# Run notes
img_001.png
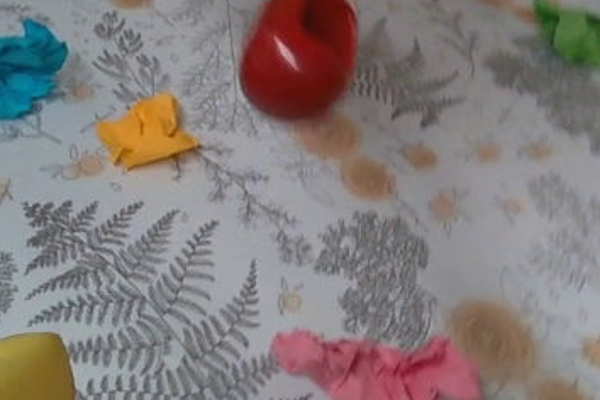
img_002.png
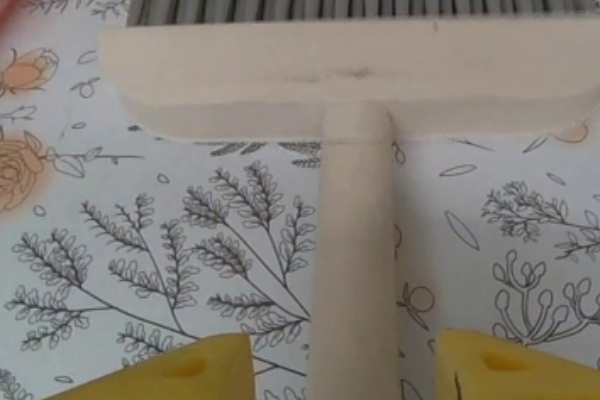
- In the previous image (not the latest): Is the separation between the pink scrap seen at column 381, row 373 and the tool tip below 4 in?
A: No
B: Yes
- A: No
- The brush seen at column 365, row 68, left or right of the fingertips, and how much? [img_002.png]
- right 0.3 in
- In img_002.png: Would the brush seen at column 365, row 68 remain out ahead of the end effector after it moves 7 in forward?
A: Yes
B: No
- B: No
